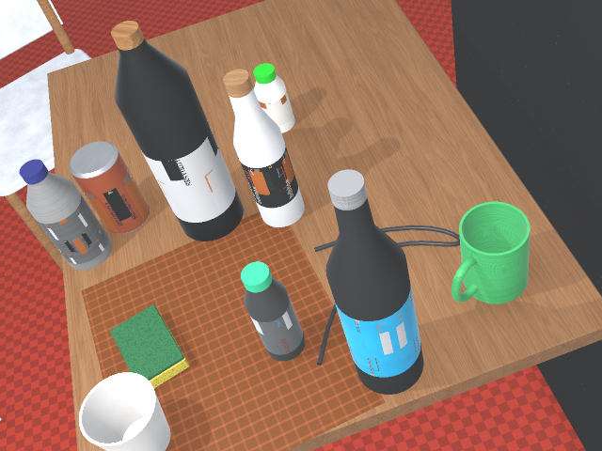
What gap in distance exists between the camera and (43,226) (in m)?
0.95

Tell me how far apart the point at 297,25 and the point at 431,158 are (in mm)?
408

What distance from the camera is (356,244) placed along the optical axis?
640mm

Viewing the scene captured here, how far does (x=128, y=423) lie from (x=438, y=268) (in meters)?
0.40

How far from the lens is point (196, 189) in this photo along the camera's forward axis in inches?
36.54

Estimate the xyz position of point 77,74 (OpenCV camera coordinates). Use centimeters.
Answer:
(-38.9, -26.4, 131.8)

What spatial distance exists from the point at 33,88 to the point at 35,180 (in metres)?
1.38

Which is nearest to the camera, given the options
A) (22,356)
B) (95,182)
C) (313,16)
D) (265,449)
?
(265,449)

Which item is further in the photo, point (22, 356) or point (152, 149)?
point (22, 356)

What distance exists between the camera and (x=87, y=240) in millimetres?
984

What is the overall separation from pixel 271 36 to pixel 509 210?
2.024 ft

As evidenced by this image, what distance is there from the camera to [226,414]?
832 mm

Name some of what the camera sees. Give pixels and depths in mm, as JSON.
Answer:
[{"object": "mug", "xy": [488, 269], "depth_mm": 799}, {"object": "sponge", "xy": [150, 347], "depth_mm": 882}, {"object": "bottle", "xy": [262, 154], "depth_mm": 890}]

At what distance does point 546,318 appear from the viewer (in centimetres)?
82.2

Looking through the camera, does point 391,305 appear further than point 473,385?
No

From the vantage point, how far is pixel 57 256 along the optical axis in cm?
213.5

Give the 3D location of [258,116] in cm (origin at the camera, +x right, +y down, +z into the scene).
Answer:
(-5.0, -12.8, 86.9)

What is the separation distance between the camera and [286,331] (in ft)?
2.69
